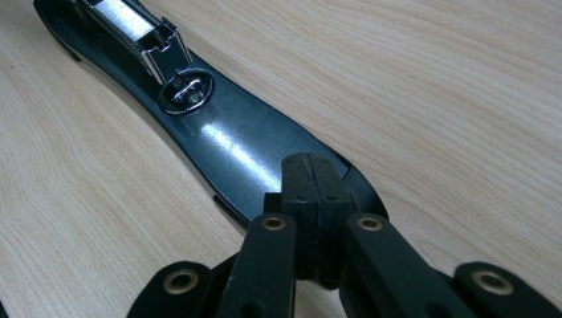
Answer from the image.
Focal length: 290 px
point (288,300) z distance from camera ... 0.05 m
far object point (300,236) vs point (280,31) ... Point (280,31)
depth reading for point (427,58) ... 0.16 m
camera depth of point (452,113) ... 0.14 m
lens-to-point (82,260) distance ... 0.12 m
